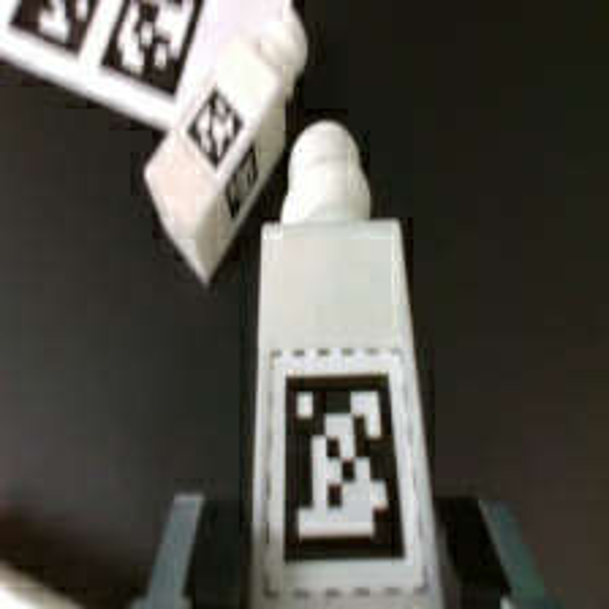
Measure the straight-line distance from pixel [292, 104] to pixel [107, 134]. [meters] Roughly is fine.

Close to 0.10 meters.

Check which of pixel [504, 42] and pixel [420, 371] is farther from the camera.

Pixel [504, 42].

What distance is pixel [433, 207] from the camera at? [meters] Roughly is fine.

Roughly 0.22 meters.

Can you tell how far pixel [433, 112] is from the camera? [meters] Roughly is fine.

About 0.24 meters.

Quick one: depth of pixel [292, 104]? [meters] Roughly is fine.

Around 0.24 meters.

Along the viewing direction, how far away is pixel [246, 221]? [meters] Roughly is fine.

It's 0.22 meters away.

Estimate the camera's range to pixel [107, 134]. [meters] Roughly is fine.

Its depth is about 0.23 meters.

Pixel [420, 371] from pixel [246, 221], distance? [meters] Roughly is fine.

Roughly 0.10 meters in a straight line.

